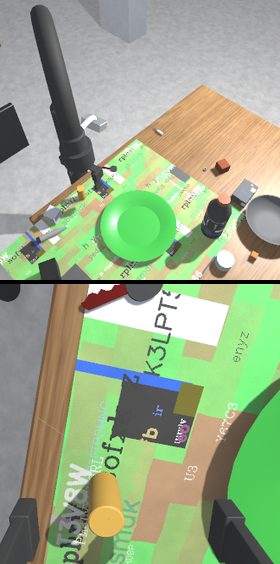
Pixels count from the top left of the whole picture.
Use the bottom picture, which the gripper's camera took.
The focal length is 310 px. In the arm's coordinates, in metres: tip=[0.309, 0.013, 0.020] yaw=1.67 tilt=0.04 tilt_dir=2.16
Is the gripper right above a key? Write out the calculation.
Key: at (131, 284)
Where the gripper would land: (114, 462)
Error right in the image ≈ 0.008 m
Error up in the image ≈ 0.111 m
Image right, in the arm's axes = (cos(yaw), sin(yaw)) = (cos(1.67), sin(1.67)) = (-0.099, 0.995)
Image up, in the arm's axes = (-sin(yaw), cos(yaw)) = (-0.995, -0.099)
Move = error right × image right + error up × image up = 0.008 × (-0.099, 0.995) + 0.111 × (-0.995, -0.099) = (-0.111, -0.003) m
New position = tip + move = (0.309, 0.013) + (-0.111, -0.003) = (0.198, 0.010) m
Length of the move = √((-0.111)² + (-0.003)²) = 0.111 m
Lined up (within 0.02 m)? 0.111 ≥ 0.02, so no
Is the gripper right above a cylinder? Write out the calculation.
Cylinder: at (105, 506)
Where the gripper would land: (114, 462)
Error right in the image ≈ -0.008 m
Error up in the image ≈ -0.007 m
Image right, in the arm's axes = (cos(yaw), sin(yaw)) = (cos(1.67), sin(1.67)) = (-0.099, 0.995)
Image up, in the arm's axes = (-sin(yaw), cos(yaw)) = (-0.995, -0.099)
Move = error right × image right + error up × image up = -0.008 × (-0.099, 0.995) + (-0.007) × (-0.995, -0.099) = (0.008, -0.007) m
New position = tip + move = (0.309, 0.013) + (0.008, -0.007) = (0.317, 0.006) m
Length of the move = √(0.008² + (-0.007)²) = 0.011 m
Lined up (within 0.02 m)? 0.011 < 0.02, so yes
